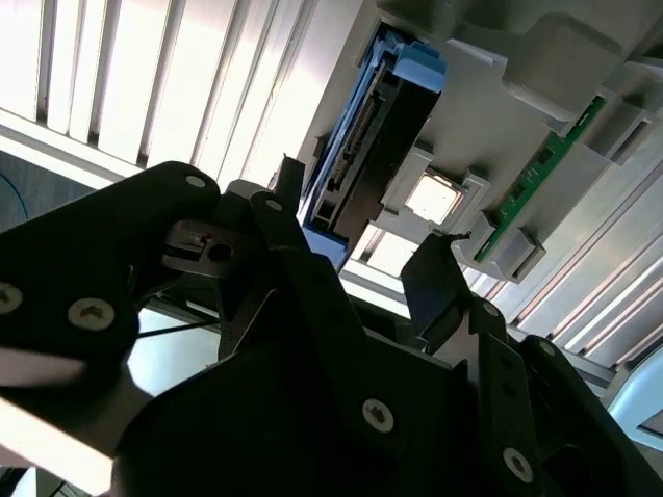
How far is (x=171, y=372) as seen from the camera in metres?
1.454

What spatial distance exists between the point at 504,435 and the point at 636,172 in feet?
1.028

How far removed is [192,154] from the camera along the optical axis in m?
0.320

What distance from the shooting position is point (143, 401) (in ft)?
0.210

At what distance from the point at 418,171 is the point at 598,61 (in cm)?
16.2

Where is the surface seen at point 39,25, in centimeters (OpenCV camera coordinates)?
(-20.0, -15.3, 27.8)

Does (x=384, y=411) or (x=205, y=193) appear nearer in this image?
(x=384, y=411)

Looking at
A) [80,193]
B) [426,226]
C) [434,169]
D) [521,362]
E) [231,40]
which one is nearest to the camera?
[521,362]

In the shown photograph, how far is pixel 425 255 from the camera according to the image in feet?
0.500

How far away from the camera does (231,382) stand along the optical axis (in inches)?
2.65

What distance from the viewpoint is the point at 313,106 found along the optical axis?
293mm

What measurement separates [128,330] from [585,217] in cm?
34.9

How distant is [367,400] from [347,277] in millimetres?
309

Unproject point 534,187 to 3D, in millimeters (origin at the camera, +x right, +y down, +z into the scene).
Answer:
(138, -42, 279)

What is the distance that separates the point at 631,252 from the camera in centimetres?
33.6

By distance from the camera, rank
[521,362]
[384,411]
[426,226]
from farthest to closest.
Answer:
[426,226] > [521,362] > [384,411]

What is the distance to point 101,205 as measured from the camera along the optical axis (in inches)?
3.25

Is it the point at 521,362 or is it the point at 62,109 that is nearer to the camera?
the point at 521,362

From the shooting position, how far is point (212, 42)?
276mm

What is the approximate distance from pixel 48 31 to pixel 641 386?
21.49 inches

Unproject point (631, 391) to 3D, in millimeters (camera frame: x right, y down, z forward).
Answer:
(266, 127, 363)

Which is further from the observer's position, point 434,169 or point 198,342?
point 198,342

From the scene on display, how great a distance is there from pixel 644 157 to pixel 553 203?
68mm
